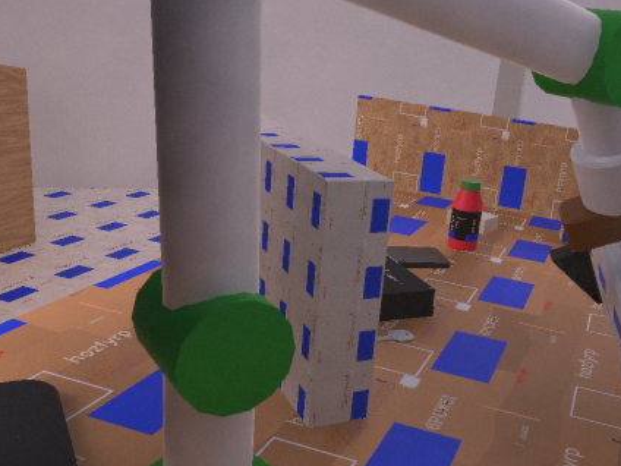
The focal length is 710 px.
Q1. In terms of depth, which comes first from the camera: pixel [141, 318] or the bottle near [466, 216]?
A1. pixel [141, 318]

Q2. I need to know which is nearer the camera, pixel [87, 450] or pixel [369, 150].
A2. pixel [87, 450]

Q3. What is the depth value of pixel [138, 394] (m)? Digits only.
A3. 0.583

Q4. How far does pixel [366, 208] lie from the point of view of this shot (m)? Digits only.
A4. 0.505

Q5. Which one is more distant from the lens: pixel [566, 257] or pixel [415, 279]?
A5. pixel [415, 279]

